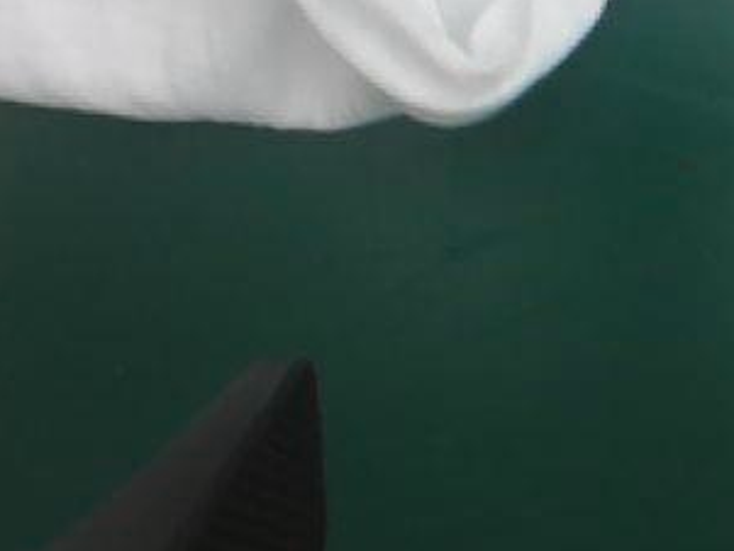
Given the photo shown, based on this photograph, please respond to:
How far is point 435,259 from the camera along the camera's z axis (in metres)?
0.238

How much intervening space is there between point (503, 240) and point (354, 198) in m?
0.030

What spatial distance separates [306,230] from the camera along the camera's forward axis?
241 mm

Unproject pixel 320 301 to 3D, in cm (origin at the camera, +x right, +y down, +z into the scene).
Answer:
(-0.9, 0.5, 24.5)

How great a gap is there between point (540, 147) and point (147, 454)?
0.337 feet

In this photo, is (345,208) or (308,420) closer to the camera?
(308,420)

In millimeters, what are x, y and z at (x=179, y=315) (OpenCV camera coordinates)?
(-37, 8, 250)

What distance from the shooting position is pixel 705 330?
0.232 meters

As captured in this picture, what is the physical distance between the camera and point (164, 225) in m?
0.245

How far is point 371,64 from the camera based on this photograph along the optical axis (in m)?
0.208

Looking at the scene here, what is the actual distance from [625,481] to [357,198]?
7.8 cm

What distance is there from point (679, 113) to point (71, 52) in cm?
11.5

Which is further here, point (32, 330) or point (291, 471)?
point (32, 330)

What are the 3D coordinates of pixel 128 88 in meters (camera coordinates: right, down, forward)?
(-0.045, -0.035, 0.233)

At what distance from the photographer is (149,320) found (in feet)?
0.825

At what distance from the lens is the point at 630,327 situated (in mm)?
235

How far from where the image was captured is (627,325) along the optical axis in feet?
0.770

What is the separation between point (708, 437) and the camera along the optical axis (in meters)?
0.238

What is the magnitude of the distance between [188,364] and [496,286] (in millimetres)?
64

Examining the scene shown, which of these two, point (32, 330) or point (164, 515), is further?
point (32, 330)

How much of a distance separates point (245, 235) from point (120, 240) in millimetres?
25
